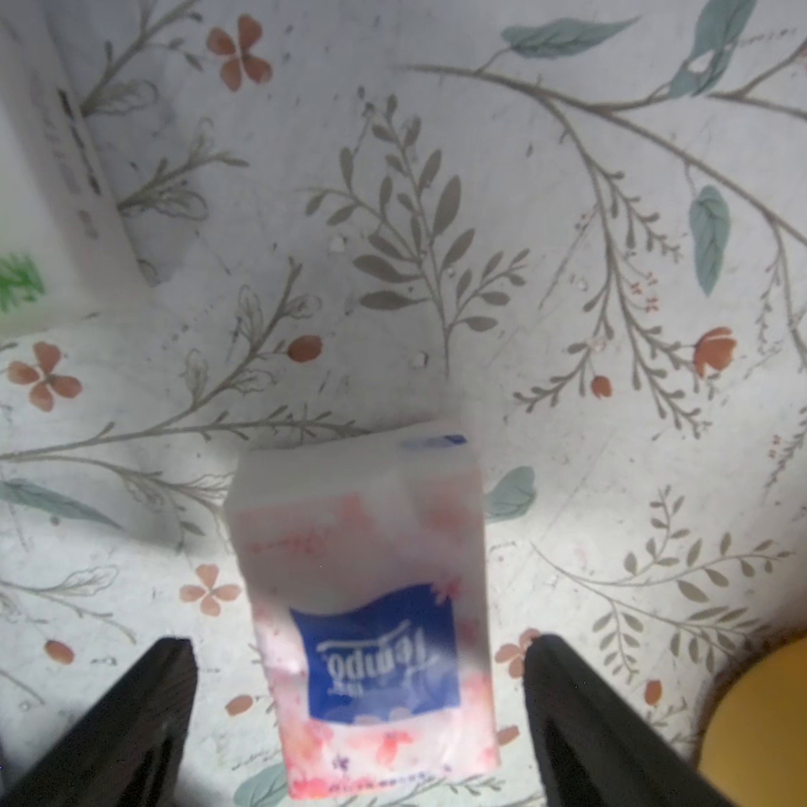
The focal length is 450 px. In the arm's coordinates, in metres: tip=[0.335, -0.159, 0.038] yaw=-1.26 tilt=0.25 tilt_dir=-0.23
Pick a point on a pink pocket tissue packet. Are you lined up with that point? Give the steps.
Pink pocket tissue packet: pixel (364, 607)
Spot straight below the gripper: (352, 659)
Offset right in the image: about 0.002 m
Offset up in the image: about 0.016 m
Image right, in the arm's axes = (cos(yaw), sin(yaw)) = (cos(-1.26), sin(-1.26)) = (0.306, -0.952)
Image up, in the arm's axes = (-sin(yaw), cos(yaw)) = (0.952, 0.306)
Move = offset right * image right + offset up * image up = 0.002 * (0.306, -0.952) + 0.016 * (0.952, 0.306) = (0.016, 0.003) m
Target = tip + move = (0.335, -0.159) + (0.016, 0.003) = (0.351, -0.156) m
Distance to move = sqrt(0.016^2 + 0.003^2) = 0.016 m
Lined up (within 0.02 m)? 0.016 < 0.02, so yes
